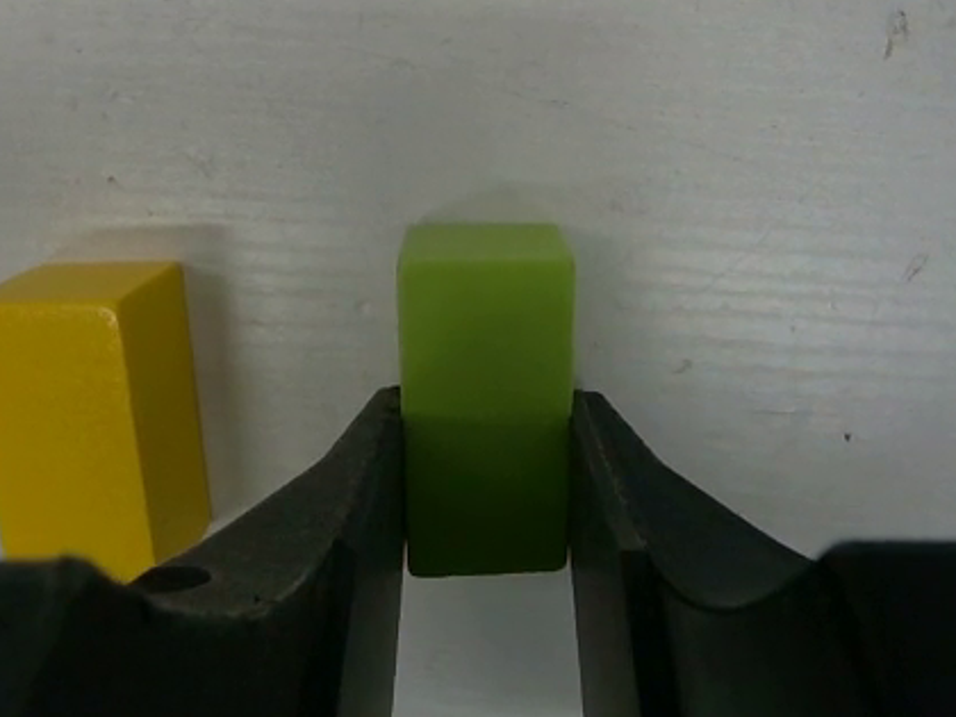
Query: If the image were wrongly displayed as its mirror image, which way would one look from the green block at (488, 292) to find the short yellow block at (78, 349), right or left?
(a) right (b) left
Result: (a)
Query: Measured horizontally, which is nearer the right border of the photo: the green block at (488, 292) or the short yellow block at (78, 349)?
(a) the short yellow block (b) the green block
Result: (b)
